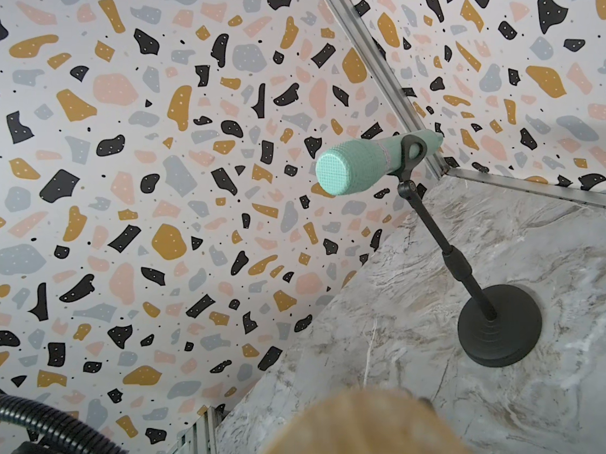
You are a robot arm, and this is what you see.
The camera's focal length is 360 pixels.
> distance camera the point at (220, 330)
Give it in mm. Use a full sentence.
The point at (220, 330) has a depth from the camera of 820 millimeters.
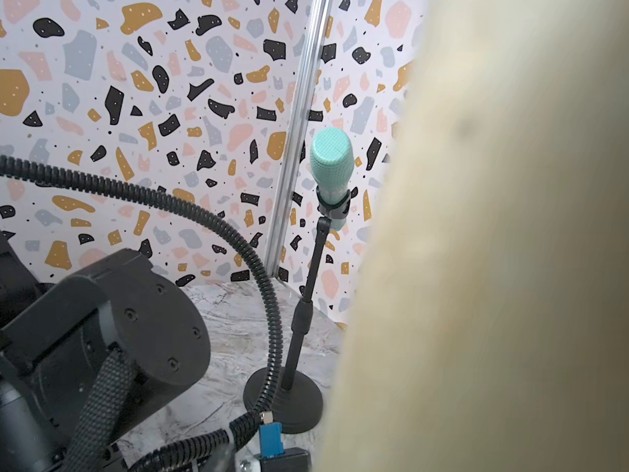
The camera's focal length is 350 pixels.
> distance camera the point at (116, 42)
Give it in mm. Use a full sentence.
The point at (116, 42) has a depth from the camera of 600 millimeters.
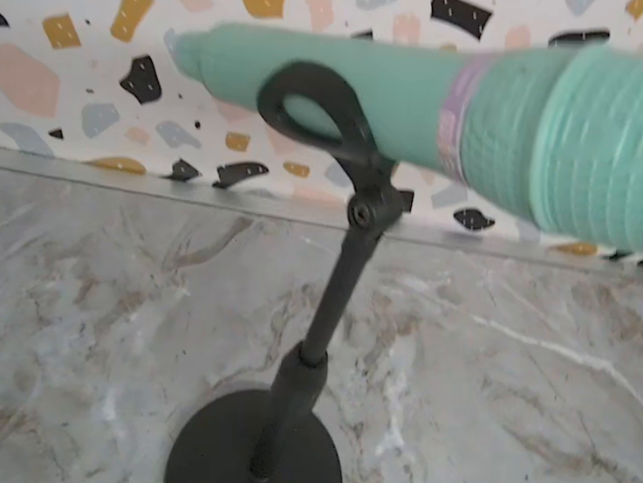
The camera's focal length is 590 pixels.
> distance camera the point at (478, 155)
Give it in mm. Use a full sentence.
The point at (478, 155) has a depth from the camera of 139 millimeters.
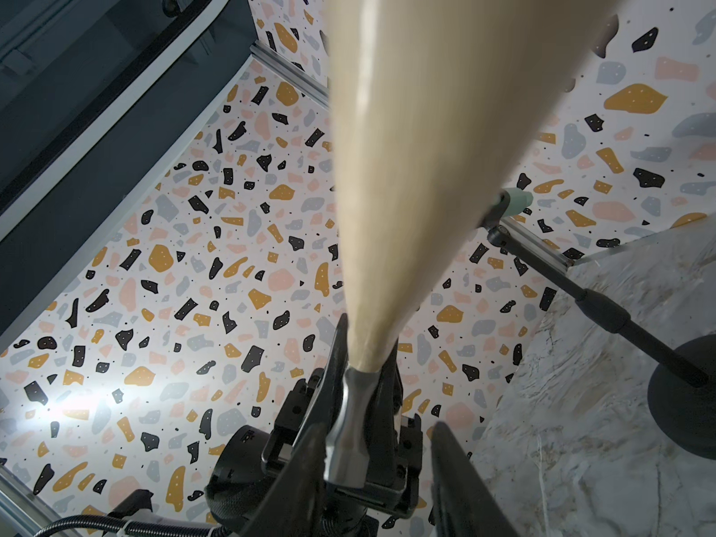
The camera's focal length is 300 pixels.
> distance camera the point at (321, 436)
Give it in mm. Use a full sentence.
The point at (321, 436) has a depth from the camera of 90 millimeters.
